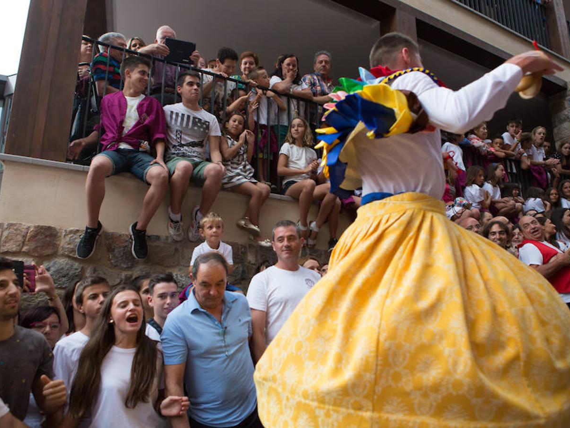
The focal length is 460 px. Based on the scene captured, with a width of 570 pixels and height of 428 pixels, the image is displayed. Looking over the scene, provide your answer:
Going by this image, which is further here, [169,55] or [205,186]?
[169,55]

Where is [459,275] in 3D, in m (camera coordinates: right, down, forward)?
(0.48, 0.17, 1.26)

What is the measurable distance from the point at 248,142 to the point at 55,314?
2623 millimetres

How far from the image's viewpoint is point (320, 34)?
7956 mm

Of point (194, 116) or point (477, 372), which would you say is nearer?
point (477, 372)

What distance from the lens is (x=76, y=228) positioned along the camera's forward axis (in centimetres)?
368

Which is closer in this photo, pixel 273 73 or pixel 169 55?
pixel 169 55

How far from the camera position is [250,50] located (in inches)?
342

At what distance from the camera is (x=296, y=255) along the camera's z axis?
10.3 feet

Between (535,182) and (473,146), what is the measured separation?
185cm

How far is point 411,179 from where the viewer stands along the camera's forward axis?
1.53m

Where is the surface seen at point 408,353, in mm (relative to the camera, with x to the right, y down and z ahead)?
(310, 350, 1141)

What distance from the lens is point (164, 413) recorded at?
2.24 m

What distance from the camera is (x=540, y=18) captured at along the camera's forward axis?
962 cm

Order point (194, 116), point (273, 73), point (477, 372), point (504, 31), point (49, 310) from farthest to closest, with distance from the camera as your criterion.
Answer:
point (504, 31), point (273, 73), point (194, 116), point (49, 310), point (477, 372)

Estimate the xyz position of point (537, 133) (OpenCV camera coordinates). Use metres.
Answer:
(4.60, -1.46, 8.22)

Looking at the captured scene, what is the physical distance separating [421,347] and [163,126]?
350cm

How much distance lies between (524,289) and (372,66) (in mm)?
1058

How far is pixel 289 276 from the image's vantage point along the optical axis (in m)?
3.05

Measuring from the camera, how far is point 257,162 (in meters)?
5.09

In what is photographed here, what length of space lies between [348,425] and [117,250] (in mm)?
3055

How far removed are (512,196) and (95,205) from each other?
5787 millimetres

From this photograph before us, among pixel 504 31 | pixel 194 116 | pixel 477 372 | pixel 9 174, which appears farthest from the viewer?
pixel 504 31
